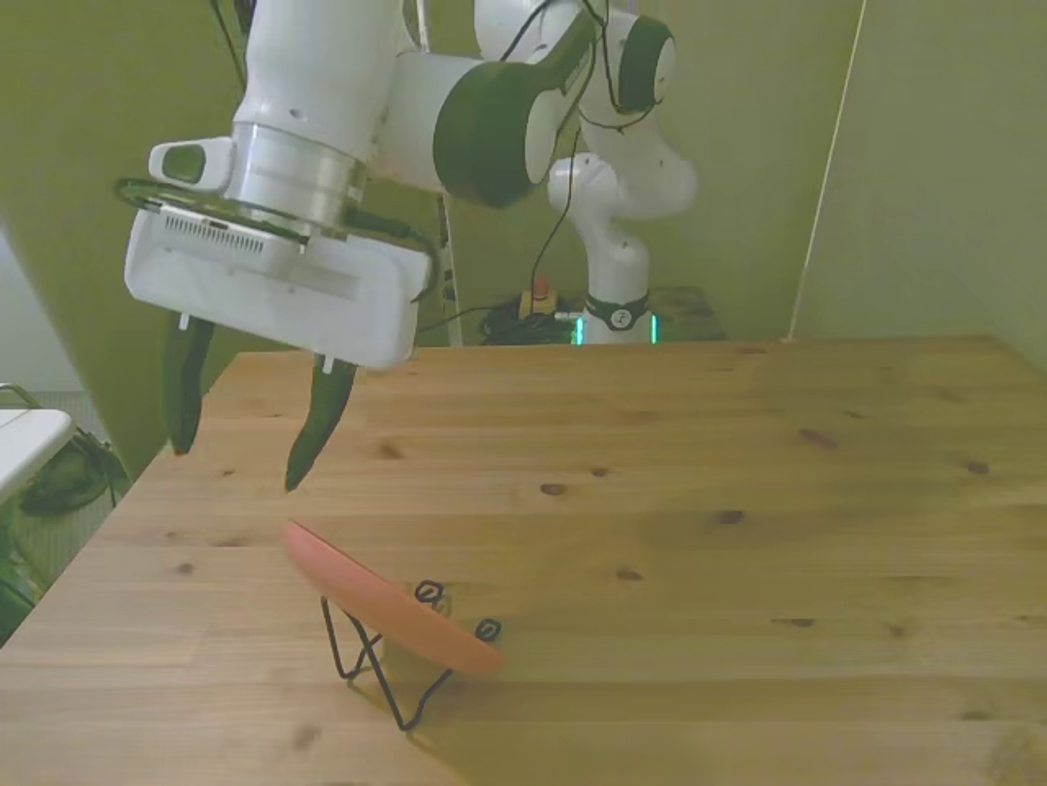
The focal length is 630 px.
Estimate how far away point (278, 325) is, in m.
0.409
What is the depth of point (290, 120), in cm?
36.9
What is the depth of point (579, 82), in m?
0.537
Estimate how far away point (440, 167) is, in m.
0.440
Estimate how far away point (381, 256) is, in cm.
39.2
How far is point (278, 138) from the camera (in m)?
0.370
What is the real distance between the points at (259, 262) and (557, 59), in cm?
26.3
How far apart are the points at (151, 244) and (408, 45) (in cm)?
22.5
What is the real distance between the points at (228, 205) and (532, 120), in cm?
20.5
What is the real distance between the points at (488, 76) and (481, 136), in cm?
4.0
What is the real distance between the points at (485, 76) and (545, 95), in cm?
4.5
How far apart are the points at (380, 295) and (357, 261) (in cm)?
2.6
